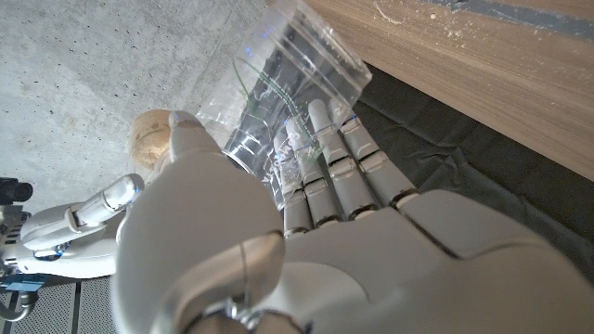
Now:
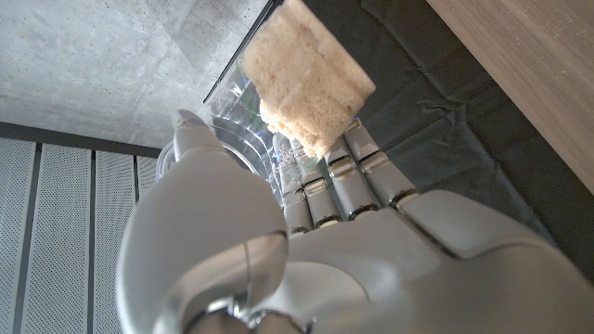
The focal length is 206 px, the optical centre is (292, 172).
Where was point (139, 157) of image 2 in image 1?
hidden
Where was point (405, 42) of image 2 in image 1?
[378, 107]
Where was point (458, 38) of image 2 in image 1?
[425, 94]
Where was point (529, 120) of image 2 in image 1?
[529, 148]
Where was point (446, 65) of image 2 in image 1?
[425, 117]
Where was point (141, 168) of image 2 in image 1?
hidden
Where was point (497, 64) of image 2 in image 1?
[474, 107]
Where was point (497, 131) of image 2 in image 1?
[503, 165]
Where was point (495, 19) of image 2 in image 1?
[459, 74]
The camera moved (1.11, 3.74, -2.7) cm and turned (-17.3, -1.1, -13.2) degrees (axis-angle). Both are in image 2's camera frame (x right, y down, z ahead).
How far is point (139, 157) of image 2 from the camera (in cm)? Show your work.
In image 1: hidden, so can't triangulate
Estimated depth ≈ 136.6 cm
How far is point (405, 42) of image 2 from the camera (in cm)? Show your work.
In image 1: (378, 107)
Lens distortion: small, but non-square pixels can throw off triangulation
Estimated depth ≈ 50.8 cm
